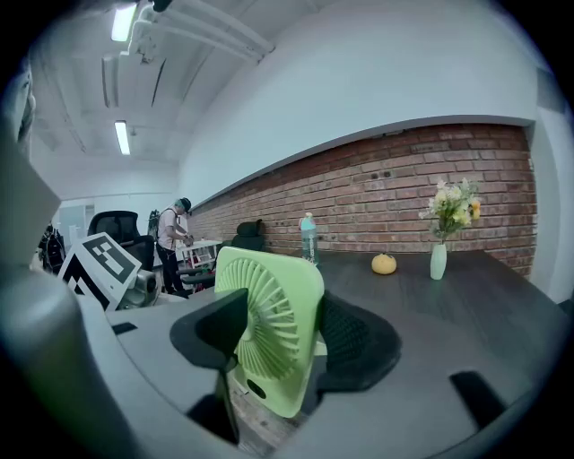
<question>distance from camera to the spot at pixel (308, 113) (metres)?</question>
<answer>0.72</answer>
<question>Which is closer to where the photo was taken from, the spot at pixel (267, 234) or the spot at pixel (209, 201)?</question>
<answer>spot at pixel (267, 234)</answer>
<question>I'm trying to figure out if the spot at pixel (265, 235) or the spot at pixel (399, 248) is closer to the camera. Which?</question>
<answer>spot at pixel (399, 248)</answer>
<question>How far is the spot at pixel (265, 235) from the spot at pixel (399, 248) (metres)?</question>
<answer>1.06</answer>
<question>What is the distance between the spot at pixel (308, 113) and the spot at pixel (209, 201), measured point to point (metres)?</question>
<answer>2.03</answer>
<question>Quick one: depth of the spot at pixel (218, 218) (metres)?</question>
<answer>1.95</answer>
<question>How far away does the spot at pixel (323, 197) sit from the point where this was shot (metres)?</question>
<answer>0.88</answer>
<question>What's the distance between the spot at pixel (218, 218) and the spot at pixel (267, 234) (metres)?</question>
<answer>1.11</answer>
